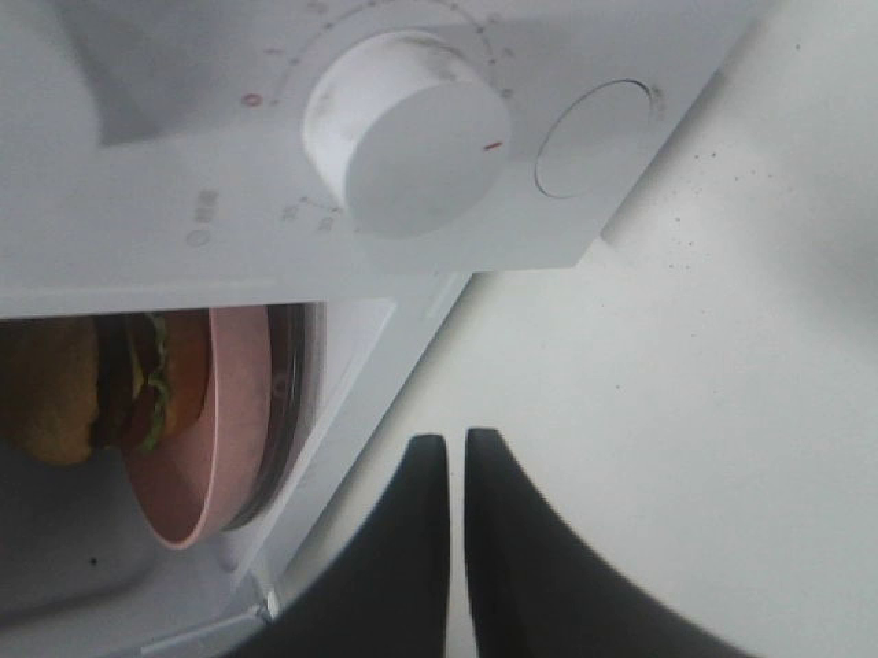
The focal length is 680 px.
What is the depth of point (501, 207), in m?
0.170
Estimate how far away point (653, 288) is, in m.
0.210
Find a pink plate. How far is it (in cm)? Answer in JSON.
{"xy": [194, 483], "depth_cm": 37.0}
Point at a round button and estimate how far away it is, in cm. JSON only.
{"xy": [404, 130], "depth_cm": 11.7}
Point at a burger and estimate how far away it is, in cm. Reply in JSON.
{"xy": [89, 383], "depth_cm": 33.3}
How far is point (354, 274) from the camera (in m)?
0.165
